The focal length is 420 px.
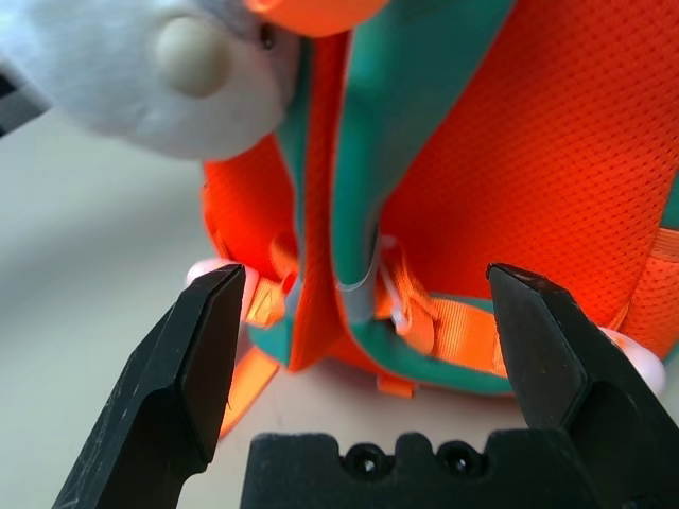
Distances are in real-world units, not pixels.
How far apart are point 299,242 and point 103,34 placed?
82 millimetres

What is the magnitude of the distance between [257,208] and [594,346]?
161mm

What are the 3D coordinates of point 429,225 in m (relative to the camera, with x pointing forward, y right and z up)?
(0.173, 0.039, 0.012)

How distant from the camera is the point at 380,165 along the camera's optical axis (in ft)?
0.42

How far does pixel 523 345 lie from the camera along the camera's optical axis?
100 mm

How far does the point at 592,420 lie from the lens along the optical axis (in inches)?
3.08

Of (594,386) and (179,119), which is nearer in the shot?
(594,386)

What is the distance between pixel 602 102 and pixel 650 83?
13mm

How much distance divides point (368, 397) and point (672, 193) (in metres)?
0.18

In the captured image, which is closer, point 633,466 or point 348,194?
point 633,466

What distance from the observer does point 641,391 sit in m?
0.07

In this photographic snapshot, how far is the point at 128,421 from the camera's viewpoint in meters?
0.07

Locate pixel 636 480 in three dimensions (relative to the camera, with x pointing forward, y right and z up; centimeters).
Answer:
(6.8, 4.9, -3.7)

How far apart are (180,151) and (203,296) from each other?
0.05 meters

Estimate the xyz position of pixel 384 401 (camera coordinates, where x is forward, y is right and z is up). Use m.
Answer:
(0.246, 0.030, -0.087)

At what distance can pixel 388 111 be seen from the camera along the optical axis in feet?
0.38

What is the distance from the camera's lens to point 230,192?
21.2 cm

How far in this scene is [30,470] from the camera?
249 mm

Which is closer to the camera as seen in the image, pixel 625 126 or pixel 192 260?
pixel 625 126

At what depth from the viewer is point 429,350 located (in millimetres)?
163

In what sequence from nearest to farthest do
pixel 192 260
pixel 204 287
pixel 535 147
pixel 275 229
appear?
1. pixel 204 287
2. pixel 535 147
3. pixel 275 229
4. pixel 192 260

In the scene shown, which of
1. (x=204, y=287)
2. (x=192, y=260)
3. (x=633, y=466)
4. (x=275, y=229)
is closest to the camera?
(x=633, y=466)
